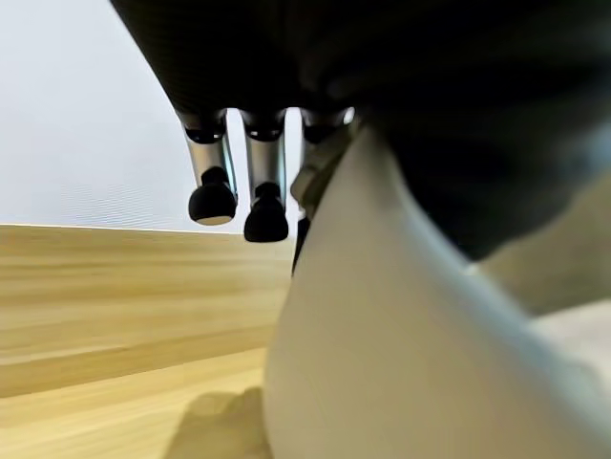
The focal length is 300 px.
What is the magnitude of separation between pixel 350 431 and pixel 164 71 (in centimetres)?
8.7

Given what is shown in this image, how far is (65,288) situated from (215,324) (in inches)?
2.96

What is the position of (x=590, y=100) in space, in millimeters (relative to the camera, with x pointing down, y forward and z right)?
(-19, 39, 36)

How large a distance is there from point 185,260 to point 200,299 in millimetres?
50

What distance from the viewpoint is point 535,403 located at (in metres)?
0.051

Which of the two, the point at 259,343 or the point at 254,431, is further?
the point at 259,343

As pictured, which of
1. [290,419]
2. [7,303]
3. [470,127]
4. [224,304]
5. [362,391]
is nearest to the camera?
[470,127]

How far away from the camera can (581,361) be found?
0.164m

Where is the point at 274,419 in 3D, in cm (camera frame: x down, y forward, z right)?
(6.0, 10.5, -1.4)

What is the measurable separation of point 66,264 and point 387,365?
0.314ft

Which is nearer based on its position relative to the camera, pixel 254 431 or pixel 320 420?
pixel 320 420

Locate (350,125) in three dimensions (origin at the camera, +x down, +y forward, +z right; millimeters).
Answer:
(-26, 64, 8)

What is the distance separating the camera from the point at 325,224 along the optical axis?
0.233 feet

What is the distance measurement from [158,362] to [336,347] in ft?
0.352

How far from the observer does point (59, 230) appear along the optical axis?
9.1 cm

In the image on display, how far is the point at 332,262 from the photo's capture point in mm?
70

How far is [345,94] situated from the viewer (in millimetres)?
48

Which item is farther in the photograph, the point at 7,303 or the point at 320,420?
the point at 7,303

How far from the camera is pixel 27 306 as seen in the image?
93mm

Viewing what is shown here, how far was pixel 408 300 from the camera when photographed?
0.059 meters

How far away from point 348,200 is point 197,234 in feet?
0.385

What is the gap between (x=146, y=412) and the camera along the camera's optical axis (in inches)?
4.61

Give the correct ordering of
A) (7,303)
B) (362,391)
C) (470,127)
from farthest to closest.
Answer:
(7,303) → (362,391) → (470,127)
